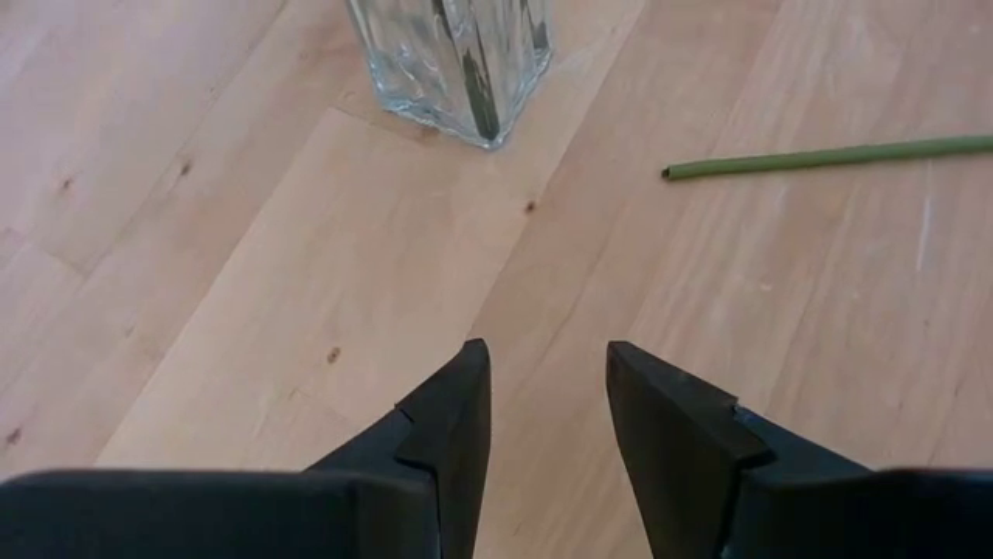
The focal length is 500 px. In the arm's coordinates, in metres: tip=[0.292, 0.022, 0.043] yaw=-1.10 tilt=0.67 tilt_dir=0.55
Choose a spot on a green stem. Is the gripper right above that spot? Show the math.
Green stem: pixel (970, 145)
Where the gripper would land: (543, 395)
Gap right in the picture ≈ 0.138 m
Gap up in the picture ≈ 0.077 m
Picture right, in the arm's axes = (cos(yaw), sin(yaw)) = (cos(-1.10), sin(-1.10)) = (0.454, -0.891)
Picture up, in the arm's axes = (-sin(yaw), cos(yaw)) = (0.891, 0.454)
Move = gap right × picture right + gap up × picture up = 0.138 × (0.454, -0.891) + 0.077 × (0.891, 0.454) = (0.131, -0.088) m
New position = tip + move = (0.292, 0.022) + (0.131, -0.088) = (0.423, -0.066) m
Length of the move = √(0.131² + (-0.088)²) = 0.158 m
Lined up (within 0.02 m)? 0.158 ≥ 0.02, so no
